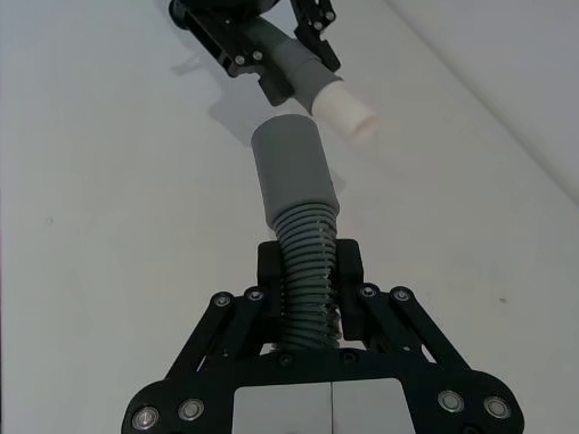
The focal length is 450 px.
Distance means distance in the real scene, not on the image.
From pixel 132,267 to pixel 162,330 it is 5 centimetres.
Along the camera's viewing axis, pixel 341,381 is 11 centimetres out.
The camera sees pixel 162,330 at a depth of 26 centimetres.
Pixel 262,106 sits 40 centimetres from the camera.
